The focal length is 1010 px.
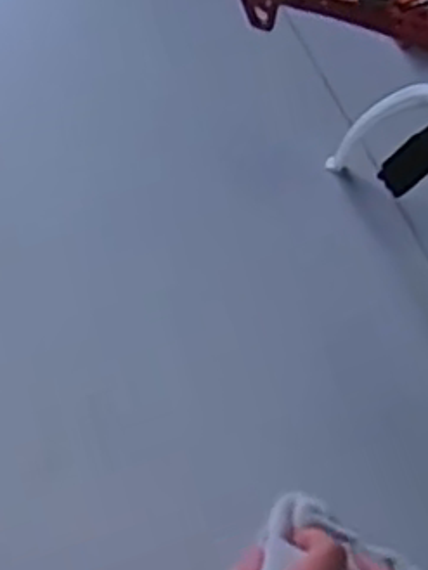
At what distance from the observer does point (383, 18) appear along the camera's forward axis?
60.5cm

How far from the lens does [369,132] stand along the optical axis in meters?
0.74

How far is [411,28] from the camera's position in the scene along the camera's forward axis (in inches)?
24.03

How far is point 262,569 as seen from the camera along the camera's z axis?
621 millimetres

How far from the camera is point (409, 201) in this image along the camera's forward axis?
2.473 feet

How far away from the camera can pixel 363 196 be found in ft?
2.58

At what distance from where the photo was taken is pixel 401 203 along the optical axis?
747 millimetres

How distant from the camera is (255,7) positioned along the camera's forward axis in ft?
2.12

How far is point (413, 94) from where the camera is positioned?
0.66m
